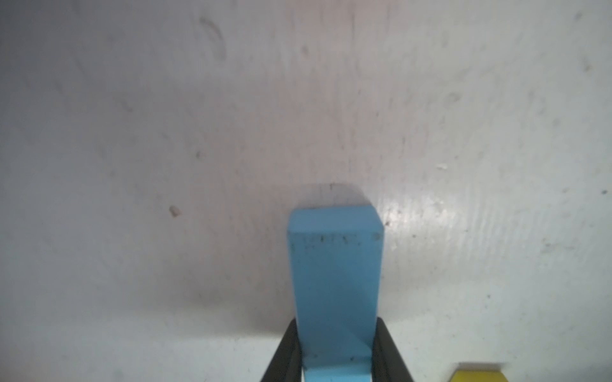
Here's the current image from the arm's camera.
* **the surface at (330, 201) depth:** 2.7 in.
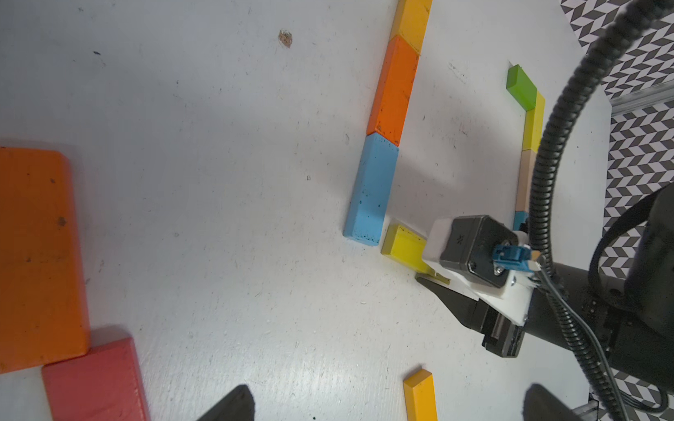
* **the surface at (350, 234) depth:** 8.8 in.
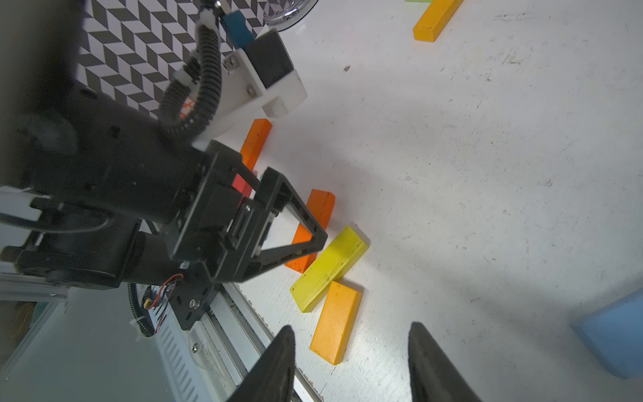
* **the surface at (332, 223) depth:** 9.6 in.
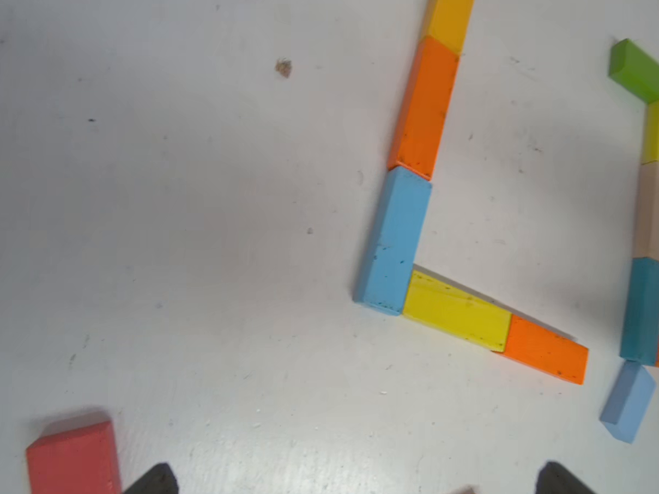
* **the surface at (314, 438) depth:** 8.5 in.
